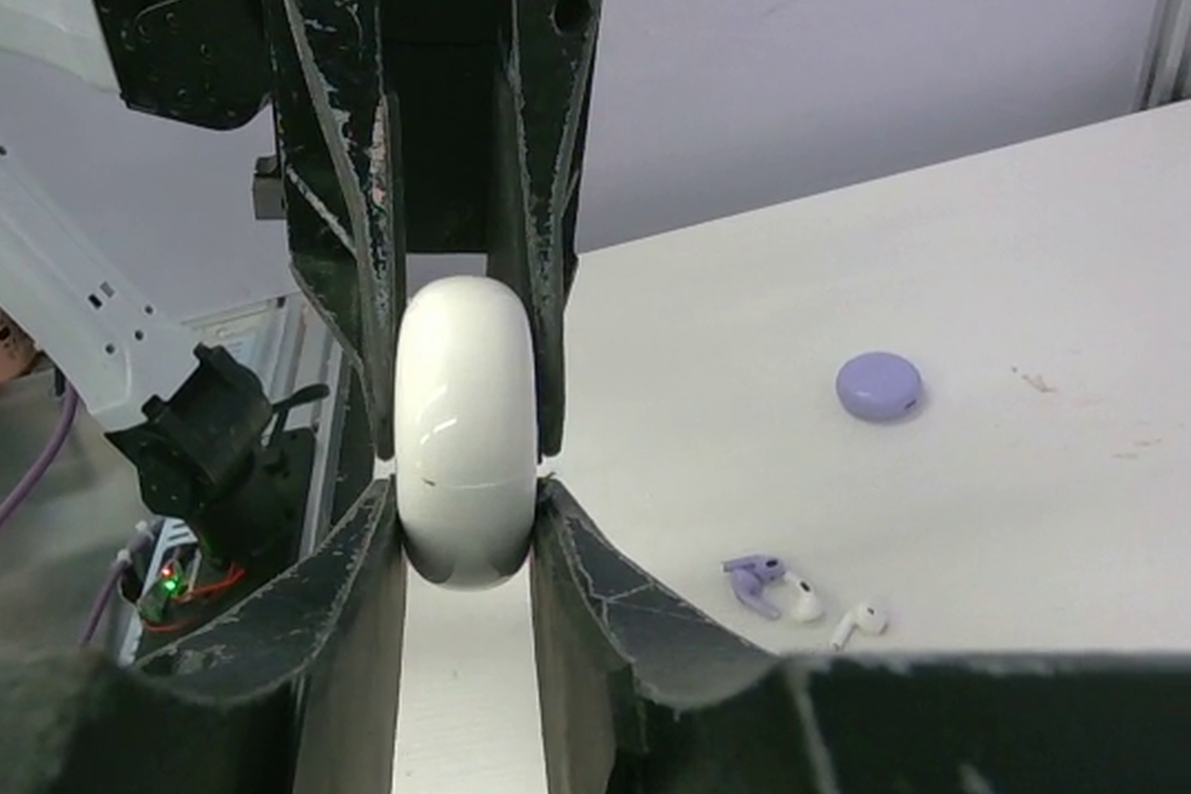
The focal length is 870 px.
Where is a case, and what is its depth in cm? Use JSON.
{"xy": [469, 429], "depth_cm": 11.4}
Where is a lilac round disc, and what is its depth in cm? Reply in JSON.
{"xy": [879, 387], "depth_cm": 52.9}
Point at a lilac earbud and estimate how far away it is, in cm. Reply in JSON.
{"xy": [755, 577], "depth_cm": 46.9}
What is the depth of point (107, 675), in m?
0.036
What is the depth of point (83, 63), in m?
0.302
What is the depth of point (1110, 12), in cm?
68.7
